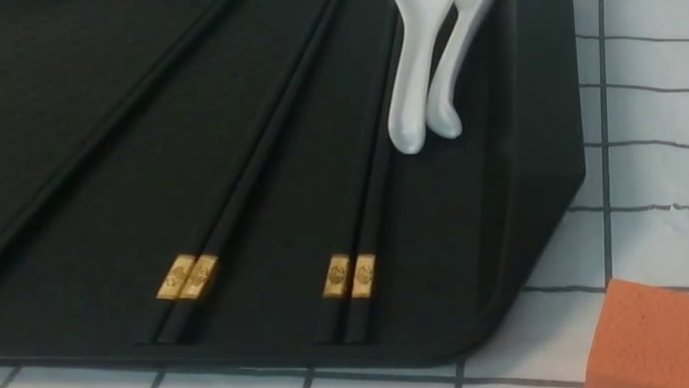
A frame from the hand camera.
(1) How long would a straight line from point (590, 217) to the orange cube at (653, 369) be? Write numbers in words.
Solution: eleven centimetres
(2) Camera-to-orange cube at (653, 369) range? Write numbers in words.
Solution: twenty-four centimetres
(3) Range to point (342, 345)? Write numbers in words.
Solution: thirty centimetres
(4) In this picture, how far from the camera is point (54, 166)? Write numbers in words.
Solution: forty-two centimetres
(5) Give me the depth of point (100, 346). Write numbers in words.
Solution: thirty-two centimetres
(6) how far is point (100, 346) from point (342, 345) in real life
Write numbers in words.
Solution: eight centimetres
